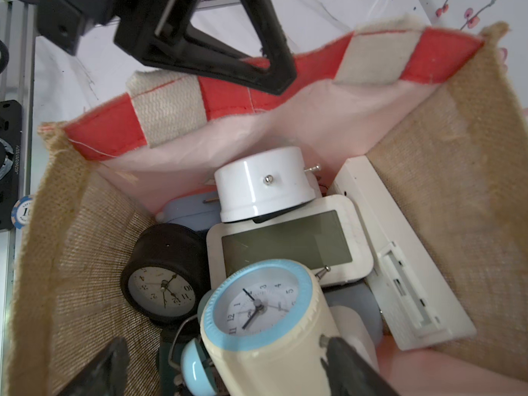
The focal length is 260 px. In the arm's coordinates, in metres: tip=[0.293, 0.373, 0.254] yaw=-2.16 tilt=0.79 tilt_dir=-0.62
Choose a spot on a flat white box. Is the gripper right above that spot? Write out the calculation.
Flat white box: at (402, 258)
Spot straight below the gripper: (224, 336)
Gap right in the picture ≈ 0.139 m
Gap up in the picture ≈ 0.049 m
Picture right, in the arm's axes = (cos(yaw), sin(yaw)) = (cos(-2.16), sin(-2.16)) = (-0.556, -0.831)
Picture up, in the arm's axes = (-sin(yaw), cos(yaw)) = (0.831, -0.556)
Move = gap right × picture right + gap up × picture up = 0.139 × (-0.556, -0.831) + 0.049 × (0.831, -0.556) = (-0.037, -0.143) m
New position = tip + move = (0.293, 0.373) + (-0.037, -0.143) = (0.256, 0.230) m
Distance to move = √((-0.037)² + (-0.143)²) = 0.148 m
Lined up (within 0.02 m)? 0.148 ≥ 0.02, so no
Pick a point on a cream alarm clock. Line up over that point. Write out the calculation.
Cream alarm clock: at (265, 346)
Spot straight below the gripper: (224, 336)
Gap right in the picture ≈ 0.020 m
Gap up in the picture ≈ -0.003 m
Picture right, in the arm's axes = (cos(yaw), sin(yaw)) = (cos(-2.16), sin(-2.16)) = (-0.556, -0.831)
Picture up, in the arm's axes = (-sin(yaw), cos(yaw)) = (0.831, -0.556)
Move = gap right × picture right + gap up × picture up = 0.020 × (-0.556, -0.831) + (-0.003) × (0.831, -0.556) = (-0.014, -0.015) m
New position = tip + move = (0.293, 0.373) + (-0.014, -0.015) = (0.279, 0.358) m
Distance to move = √((-0.014)² + (-0.015)²) = 0.021 m
Lined up already (within 0.02 m)? 0.021 ≥ 0.02, so no
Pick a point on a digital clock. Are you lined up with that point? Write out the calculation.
Digital clock: at (287, 243)
Spot straight below the gripper: (224, 336)
Gap right in the picture ≈ 0.056 m
Gap up in the picture ≈ 0.064 m
Picture right, in the arm's axes = (cos(yaw), sin(yaw)) = (cos(-2.16), sin(-2.16)) = (-0.556, -0.831)
Picture up, in the arm's axes = (-sin(yaw), cos(yaw)) = (0.831, -0.556)
Move = gap right × picture right + gap up × picture up = 0.056 × (-0.556, -0.831) + 0.064 × (0.831, -0.556) = (0.022, -0.082) m
New position = tip + move = (0.293, 0.373) + (0.022, -0.082) = (0.315, 0.291) m
Distance to move = √(0.022² + (-0.082)²) = 0.085 m
Lined up (within 0.02 m)? 0.085 ≥ 0.02, so no
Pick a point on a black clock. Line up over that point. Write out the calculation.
Black clock: at (164, 285)
Spot straight below the gripper: (224, 336)
Gap right in the picture ≈ -0.056 m
Gap up in the picture ≈ 0.031 m
Picture right, in the arm's axes = (cos(yaw), sin(yaw)) = (cos(-2.16), sin(-2.16)) = (-0.556, -0.831)
Picture up, in the arm's axes = (-sin(yaw), cos(yaw)) = (0.831, -0.556)
Move = gap right × picture right + gap up × picture up = -0.056 × (-0.556, -0.831) + 0.031 × (0.831, -0.556) = (0.057, 0.029) m
New position = tip + move = (0.293, 0.373) + (0.057, 0.029) = (0.350, 0.402) m
Distance to move = √(0.057² + 0.029²) = 0.064 m
Lined up already (within 0.02 m)? 0.064 ≥ 0.02, so no
